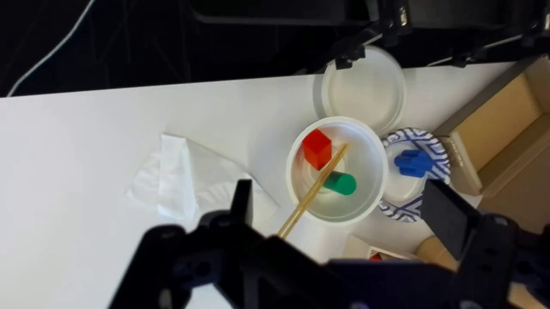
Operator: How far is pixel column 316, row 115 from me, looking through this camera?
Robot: 19.7 inches
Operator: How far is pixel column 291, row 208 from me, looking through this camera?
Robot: 19.4 inches
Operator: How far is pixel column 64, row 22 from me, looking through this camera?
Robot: 39.4 inches
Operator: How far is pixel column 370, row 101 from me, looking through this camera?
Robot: 20.8 inches
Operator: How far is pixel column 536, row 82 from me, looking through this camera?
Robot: 23.7 inches
